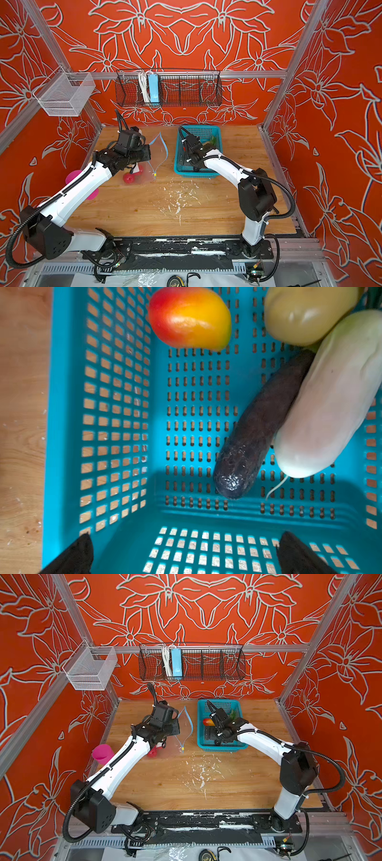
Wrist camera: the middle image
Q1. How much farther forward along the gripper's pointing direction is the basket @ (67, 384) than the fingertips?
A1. About 62mm

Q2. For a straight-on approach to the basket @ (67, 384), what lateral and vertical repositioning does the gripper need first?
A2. 74mm to the left and 57mm up

